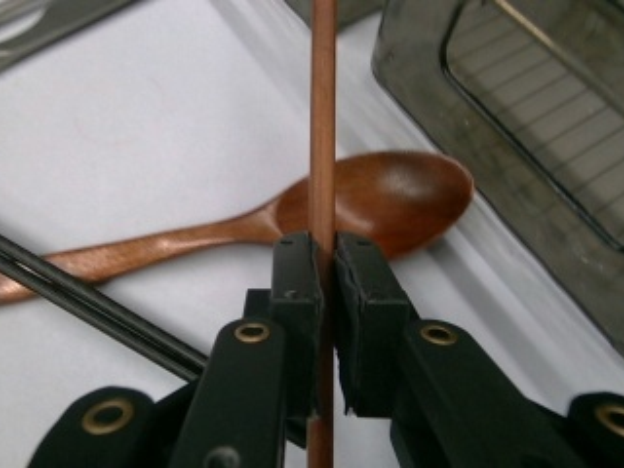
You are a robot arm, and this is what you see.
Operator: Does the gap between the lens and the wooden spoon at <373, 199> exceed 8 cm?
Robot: Yes
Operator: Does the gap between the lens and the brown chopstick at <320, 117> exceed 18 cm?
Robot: No
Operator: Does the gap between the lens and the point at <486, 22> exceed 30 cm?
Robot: No
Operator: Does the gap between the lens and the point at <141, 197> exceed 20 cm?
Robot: No
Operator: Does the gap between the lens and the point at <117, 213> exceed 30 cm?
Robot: No
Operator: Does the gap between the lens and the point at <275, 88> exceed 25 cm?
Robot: No
